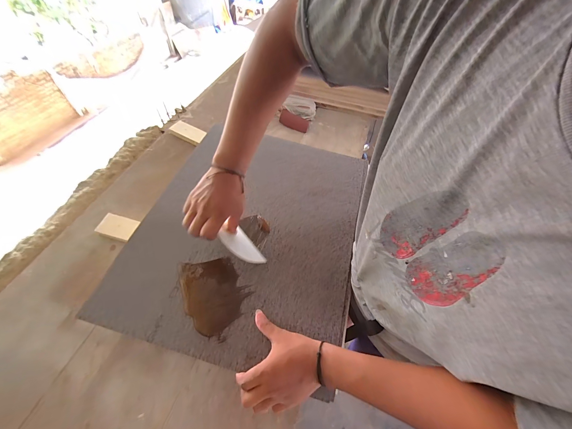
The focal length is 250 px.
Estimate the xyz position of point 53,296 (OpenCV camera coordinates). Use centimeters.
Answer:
(-44.1, 15.5, 46.8)

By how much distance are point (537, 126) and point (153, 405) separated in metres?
0.576

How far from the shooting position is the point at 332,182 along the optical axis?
602mm

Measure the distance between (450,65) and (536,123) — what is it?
0.260 ft

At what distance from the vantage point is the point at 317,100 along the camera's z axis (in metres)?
0.890

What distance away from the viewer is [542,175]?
0.475 ft

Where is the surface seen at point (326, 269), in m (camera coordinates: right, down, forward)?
(0.078, 0.106, 0.475)

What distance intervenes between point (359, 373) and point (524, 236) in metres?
0.249

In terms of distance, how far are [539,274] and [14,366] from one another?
712 mm

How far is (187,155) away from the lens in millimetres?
723

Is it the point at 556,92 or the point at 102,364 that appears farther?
the point at 102,364

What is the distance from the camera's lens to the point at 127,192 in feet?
2.038

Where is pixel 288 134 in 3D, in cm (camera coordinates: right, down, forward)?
(0.8, -26.4, 81.1)

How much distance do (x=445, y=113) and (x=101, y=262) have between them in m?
0.636

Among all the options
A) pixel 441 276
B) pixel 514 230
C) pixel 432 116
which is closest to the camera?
pixel 514 230

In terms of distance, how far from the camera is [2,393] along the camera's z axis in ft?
1.316

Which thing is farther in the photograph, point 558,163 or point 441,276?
point 441,276

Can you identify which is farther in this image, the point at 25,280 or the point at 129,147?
the point at 129,147

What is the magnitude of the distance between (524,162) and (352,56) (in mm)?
209

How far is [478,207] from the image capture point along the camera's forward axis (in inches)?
7.38

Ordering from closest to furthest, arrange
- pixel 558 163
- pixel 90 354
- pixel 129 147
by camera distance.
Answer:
pixel 558 163 → pixel 90 354 → pixel 129 147

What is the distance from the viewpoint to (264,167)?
0.600 metres

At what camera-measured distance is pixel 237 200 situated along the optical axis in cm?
41.8
